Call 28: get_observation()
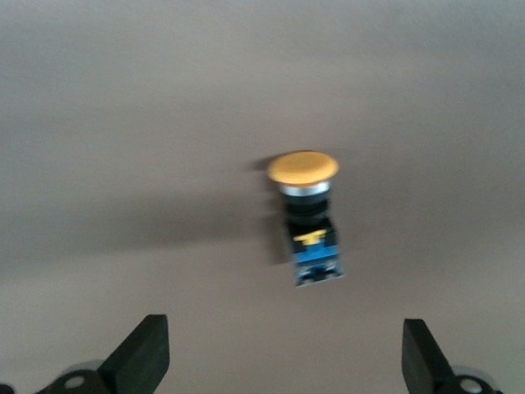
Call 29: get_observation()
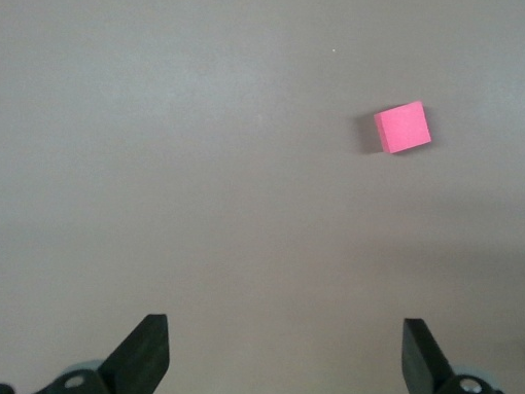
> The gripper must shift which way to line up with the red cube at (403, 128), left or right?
right
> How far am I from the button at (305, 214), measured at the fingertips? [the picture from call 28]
3.4 inches
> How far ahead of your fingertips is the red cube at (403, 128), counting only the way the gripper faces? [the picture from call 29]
15.9 inches
